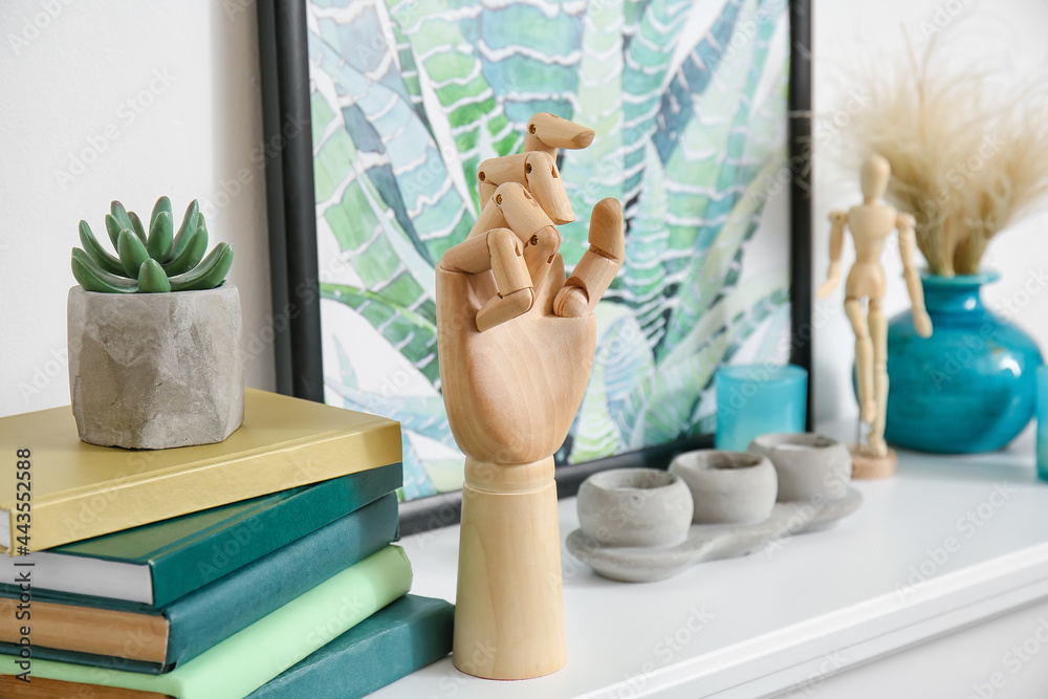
**Question:** Please tell me how long the cylindrical wooden base at pixel <509, 572> is.
**Answer:** ~11.0 cm

**Question:** I'm curious how wide the cylindrical wooden base at pixel <509, 572> is.
**Answer:** ~5.2 cm

**Question:** Verify: width of the turquoise candle holder at pixel <759, 402> > 4 cm? (yes/no)
**Answer:** yes

